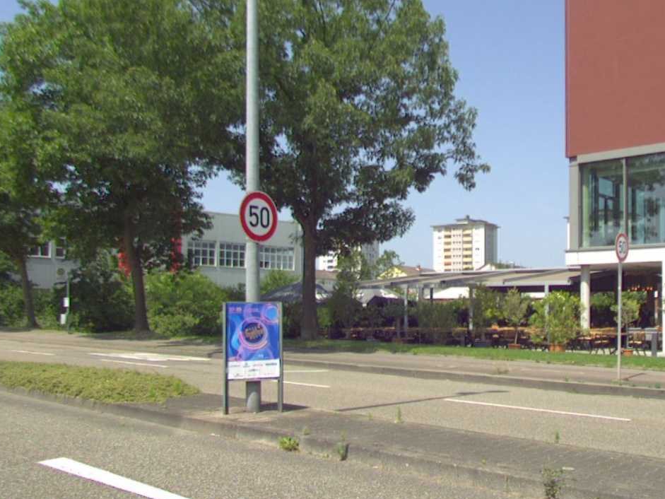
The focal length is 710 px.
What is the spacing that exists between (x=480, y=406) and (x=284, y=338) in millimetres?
3849

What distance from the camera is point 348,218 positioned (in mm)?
25466

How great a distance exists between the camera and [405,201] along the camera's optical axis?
24.1 m

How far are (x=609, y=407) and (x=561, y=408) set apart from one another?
973mm

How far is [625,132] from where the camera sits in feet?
81.8

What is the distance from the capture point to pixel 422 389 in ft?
45.7

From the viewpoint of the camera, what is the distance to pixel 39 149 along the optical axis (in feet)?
94.1

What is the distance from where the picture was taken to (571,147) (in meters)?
26.5

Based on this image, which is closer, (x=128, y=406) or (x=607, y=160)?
(x=128, y=406)

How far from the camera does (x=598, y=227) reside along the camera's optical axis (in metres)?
32.5

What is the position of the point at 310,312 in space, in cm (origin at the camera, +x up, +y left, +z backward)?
(-222, 77, -2578)

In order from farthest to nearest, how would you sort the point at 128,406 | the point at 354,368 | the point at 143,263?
1. the point at 143,263
2. the point at 354,368
3. the point at 128,406

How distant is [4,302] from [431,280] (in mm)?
40373

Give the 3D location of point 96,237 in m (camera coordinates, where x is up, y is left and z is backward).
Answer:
(0.53, 10.88, -34.07)

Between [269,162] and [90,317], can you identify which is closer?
[269,162]

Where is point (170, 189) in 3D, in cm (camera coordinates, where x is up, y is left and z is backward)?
(250, 697, -3166)

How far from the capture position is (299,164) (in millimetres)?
23717

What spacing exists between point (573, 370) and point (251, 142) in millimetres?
14397

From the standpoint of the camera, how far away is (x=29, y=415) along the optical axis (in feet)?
31.2

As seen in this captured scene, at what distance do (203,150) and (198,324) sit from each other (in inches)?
1133

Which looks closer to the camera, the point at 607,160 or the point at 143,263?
the point at 607,160

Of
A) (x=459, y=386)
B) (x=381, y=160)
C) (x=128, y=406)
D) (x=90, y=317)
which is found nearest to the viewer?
(x=128, y=406)

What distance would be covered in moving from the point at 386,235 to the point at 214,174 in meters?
9.08
